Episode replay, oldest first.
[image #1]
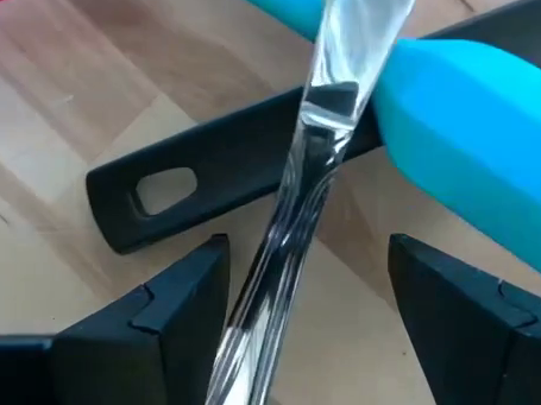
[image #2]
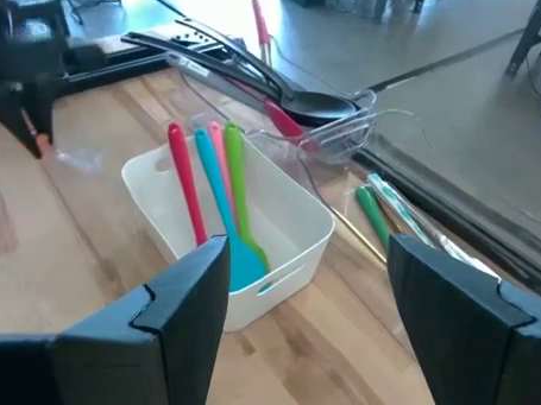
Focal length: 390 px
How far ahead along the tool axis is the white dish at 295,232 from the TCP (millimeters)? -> 280
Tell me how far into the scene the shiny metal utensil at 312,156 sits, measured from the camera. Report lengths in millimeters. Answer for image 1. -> 89
